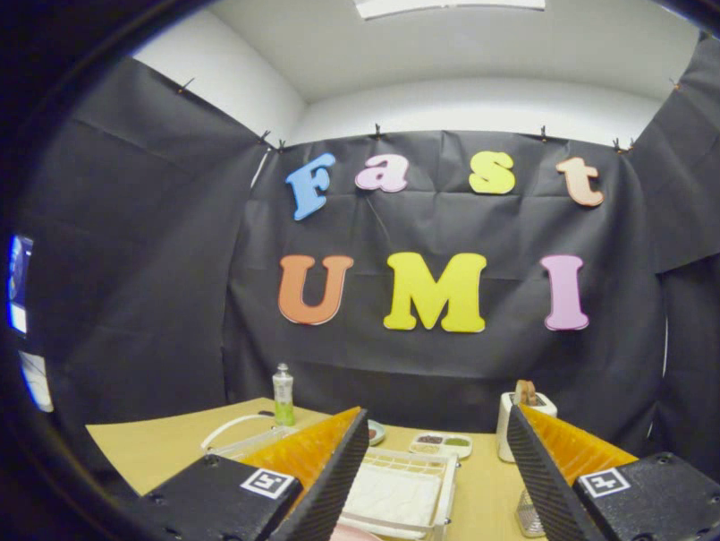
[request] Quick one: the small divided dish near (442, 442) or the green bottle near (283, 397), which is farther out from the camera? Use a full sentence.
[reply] Of the two, the green bottle near (283, 397) and the small divided dish near (442, 442), the farther is the green bottle.
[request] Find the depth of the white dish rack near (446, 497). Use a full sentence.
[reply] The white dish rack near (446, 497) has a depth from the camera of 25.9 cm.
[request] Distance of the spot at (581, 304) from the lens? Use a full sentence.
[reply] The spot at (581, 304) appears at a camera distance of 73.1 cm.
